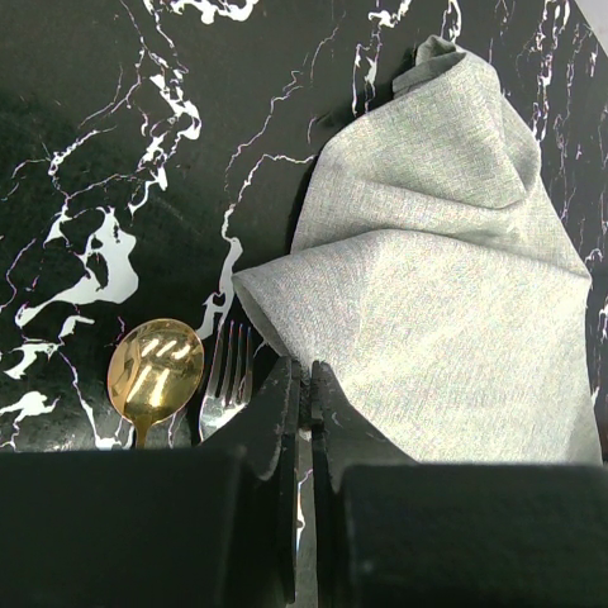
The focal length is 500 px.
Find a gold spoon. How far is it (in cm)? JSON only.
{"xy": [156, 367], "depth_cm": 19.7}
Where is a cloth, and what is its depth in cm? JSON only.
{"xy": [441, 291], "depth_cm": 31.0}
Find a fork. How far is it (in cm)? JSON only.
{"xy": [226, 380], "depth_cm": 23.8}
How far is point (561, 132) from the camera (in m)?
0.45
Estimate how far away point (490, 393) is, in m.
0.37
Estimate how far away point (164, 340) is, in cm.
20.0
